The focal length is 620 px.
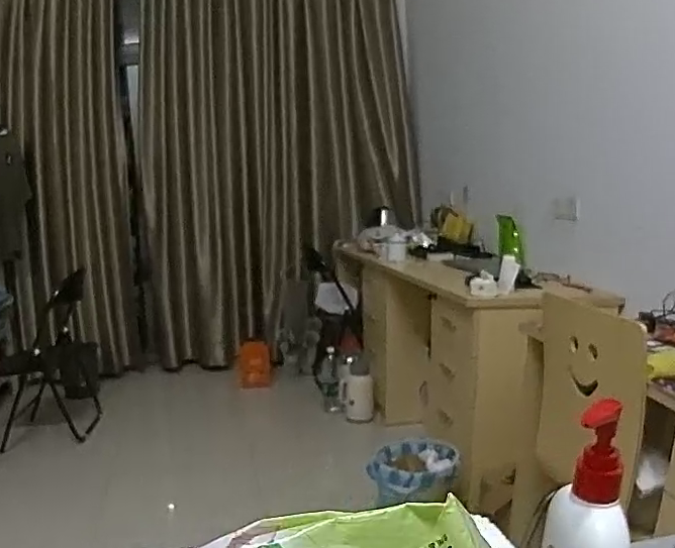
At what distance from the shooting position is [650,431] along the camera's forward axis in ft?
3.346

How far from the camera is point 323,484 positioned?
213.8 cm

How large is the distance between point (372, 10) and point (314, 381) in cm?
230.0

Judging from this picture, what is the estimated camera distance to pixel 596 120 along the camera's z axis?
1996 millimetres

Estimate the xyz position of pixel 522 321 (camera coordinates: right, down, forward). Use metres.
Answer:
(0.536, 0.121, 1.752)

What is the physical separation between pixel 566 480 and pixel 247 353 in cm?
228.9

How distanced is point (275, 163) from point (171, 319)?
1103 mm

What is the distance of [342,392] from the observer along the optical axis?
9.291 feet

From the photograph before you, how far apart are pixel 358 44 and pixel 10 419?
284.7cm

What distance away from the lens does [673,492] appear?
36.25 inches

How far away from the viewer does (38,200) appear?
334.1 centimetres

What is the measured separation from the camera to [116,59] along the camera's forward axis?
3.413 meters

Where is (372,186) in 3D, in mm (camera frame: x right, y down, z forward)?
(210, -539, 3759)

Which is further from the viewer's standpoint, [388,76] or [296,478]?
[388,76]

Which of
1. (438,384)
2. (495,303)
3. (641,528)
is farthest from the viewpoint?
(438,384)

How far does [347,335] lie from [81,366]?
4.466 ft

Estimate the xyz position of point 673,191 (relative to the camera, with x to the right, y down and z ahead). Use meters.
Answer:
(0.971, -0.298, 1.637)

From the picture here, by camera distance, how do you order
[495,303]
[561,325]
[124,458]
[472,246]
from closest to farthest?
1. [561,325]
2. [495,303]
3. [124,458]
4. [472,246]

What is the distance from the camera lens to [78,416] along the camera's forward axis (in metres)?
2.838

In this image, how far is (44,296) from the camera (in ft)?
11.155

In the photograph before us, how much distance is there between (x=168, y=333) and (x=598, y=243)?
2.504 metres

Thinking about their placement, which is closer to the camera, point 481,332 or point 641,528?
point 641,528

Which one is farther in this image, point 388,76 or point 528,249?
point 388,76
